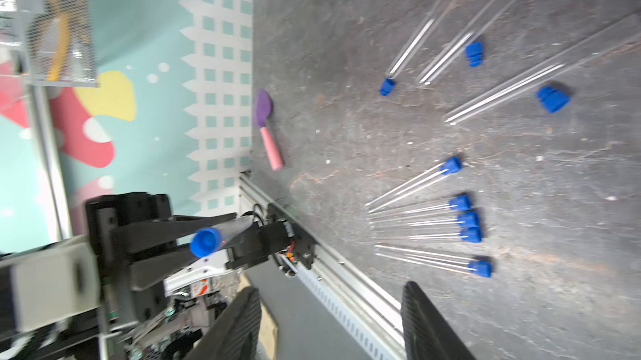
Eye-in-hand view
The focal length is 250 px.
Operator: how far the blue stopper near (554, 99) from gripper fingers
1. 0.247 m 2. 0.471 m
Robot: 1. 0.247 m
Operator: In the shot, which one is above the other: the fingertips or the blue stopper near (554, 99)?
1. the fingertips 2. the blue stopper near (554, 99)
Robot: 2. the blue stopper near (554, 99)
